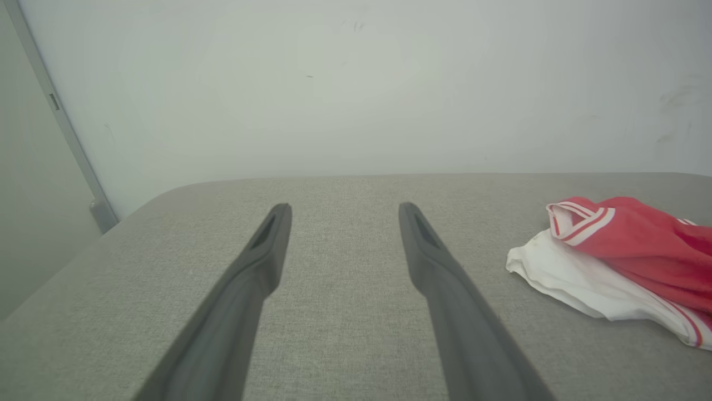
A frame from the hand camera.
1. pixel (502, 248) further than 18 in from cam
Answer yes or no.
no
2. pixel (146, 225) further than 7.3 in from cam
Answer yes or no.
yes
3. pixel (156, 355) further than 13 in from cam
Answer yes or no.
no
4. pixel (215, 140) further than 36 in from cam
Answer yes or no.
no
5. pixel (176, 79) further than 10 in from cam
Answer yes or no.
yes
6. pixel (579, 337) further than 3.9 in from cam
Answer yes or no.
yes
